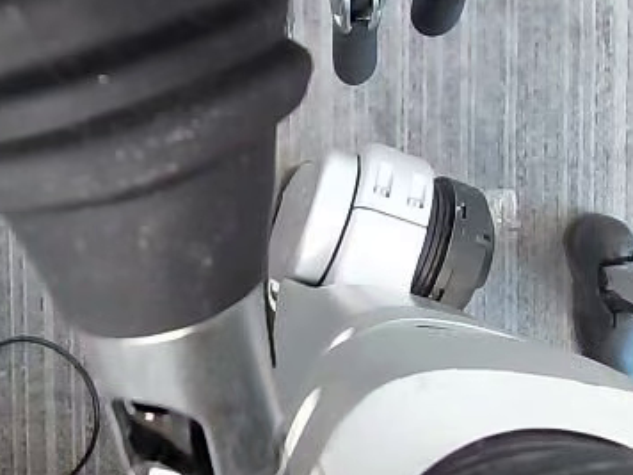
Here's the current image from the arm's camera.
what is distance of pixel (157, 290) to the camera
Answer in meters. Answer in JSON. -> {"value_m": 0.060}
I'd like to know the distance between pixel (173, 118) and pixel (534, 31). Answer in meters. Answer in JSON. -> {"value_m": 0.664}
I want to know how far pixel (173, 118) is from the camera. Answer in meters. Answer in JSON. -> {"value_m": 0.051}
